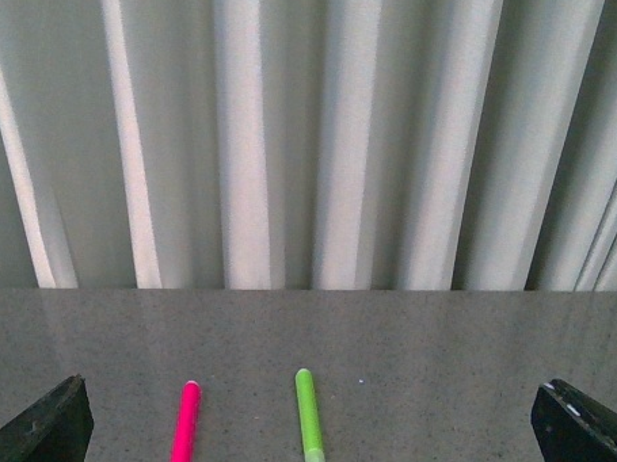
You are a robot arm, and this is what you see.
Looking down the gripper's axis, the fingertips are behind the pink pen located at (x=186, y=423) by 0.252 m.
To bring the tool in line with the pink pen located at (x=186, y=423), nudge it left.
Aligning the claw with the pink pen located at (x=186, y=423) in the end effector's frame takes 0.069 m to the left and 0.265 m down.
